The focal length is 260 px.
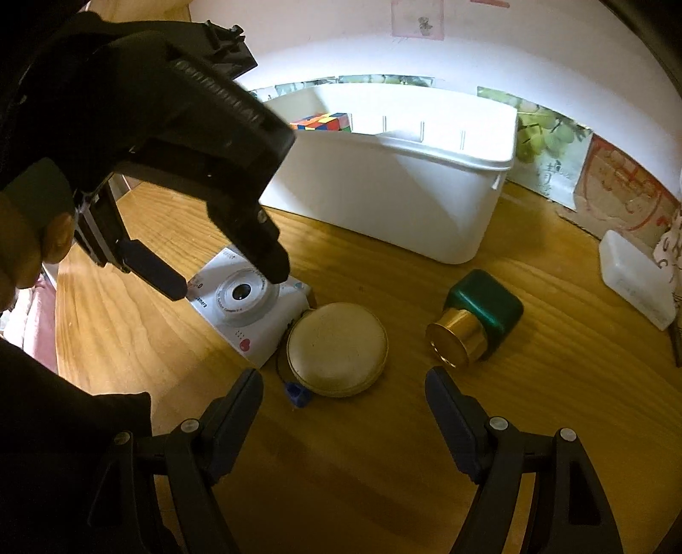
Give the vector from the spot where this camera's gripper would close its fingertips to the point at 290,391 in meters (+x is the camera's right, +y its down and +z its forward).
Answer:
(-0.030, 0.012, 0.004)

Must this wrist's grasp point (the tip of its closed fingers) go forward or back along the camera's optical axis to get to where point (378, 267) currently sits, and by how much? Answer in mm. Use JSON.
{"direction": "forward", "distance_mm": 55}

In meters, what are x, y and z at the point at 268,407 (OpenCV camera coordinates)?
(-0.042, 0.059, 0.133)

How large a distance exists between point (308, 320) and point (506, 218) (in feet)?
0.67

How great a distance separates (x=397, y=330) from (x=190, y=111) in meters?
0.15

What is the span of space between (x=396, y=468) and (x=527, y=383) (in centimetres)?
8.9

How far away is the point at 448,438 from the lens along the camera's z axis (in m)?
0.08

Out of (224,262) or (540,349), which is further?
(224,262)

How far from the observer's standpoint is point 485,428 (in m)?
0.07

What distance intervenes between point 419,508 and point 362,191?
187 millimetres

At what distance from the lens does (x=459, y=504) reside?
0.09 metres

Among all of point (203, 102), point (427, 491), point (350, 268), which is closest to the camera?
point (203, 102)

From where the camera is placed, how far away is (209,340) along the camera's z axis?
0.532 ft

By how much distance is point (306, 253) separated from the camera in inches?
7.90

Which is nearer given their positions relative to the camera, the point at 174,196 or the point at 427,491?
the point at 427,491

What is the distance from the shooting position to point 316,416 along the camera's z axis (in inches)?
5.04

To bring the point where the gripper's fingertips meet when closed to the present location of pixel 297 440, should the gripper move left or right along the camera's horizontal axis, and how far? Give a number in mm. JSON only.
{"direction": "left", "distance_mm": 26}

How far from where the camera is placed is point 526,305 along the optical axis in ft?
0.50

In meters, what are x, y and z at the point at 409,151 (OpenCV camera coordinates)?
(0.034, -0.078, 0.120)

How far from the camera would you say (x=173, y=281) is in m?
0.14

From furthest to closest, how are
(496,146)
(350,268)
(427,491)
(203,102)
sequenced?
1. (496,146)
2. (350,268)
3. (427,491)
4. (203,102)

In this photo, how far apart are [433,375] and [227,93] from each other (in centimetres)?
12.9

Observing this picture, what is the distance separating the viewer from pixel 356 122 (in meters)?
0.34

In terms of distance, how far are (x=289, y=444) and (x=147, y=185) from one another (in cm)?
58.1

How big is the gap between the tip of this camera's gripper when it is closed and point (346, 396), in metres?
0.01

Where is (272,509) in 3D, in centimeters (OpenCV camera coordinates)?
(-3.7, 10.5, 9.8)

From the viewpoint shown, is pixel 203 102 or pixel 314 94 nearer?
pixel 203 102
